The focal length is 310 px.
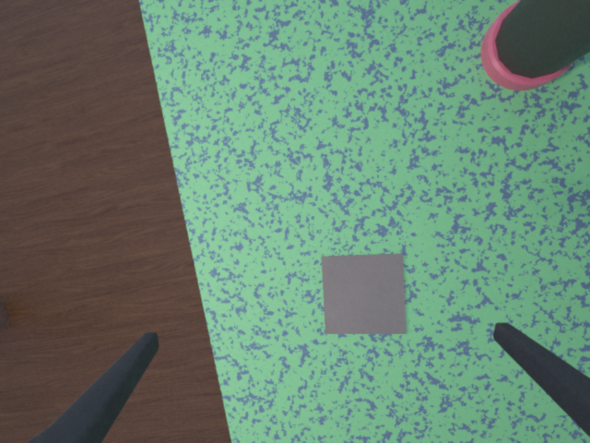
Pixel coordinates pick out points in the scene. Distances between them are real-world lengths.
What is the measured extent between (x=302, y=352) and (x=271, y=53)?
0.370 metres

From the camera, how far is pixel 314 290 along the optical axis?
383 mm

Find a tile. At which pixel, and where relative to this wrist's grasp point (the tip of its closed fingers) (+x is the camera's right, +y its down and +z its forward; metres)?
(364, 293), offset (0.074, 0.051, 0.273)

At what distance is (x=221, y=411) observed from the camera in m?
1.267

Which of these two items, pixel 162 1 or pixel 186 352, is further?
pixel 186 352

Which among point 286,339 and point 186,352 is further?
point 186,352

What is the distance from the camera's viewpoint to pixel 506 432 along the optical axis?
1.183ft

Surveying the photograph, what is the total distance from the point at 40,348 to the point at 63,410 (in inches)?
11.51

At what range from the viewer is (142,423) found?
4.329 feet

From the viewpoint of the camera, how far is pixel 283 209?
15.10 inches

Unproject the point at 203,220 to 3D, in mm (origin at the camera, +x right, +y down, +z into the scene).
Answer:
(-118, -2, 398)

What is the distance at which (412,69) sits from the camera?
1.166 feet

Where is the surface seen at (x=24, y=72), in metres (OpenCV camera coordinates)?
(-1.152, -0.634, 1.315)

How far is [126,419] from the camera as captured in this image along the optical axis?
52.32 inches

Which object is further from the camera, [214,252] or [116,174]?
[116,174]

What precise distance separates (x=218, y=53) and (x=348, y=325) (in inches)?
14.63

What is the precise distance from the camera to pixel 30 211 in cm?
134.4

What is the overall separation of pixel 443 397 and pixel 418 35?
1.389ft
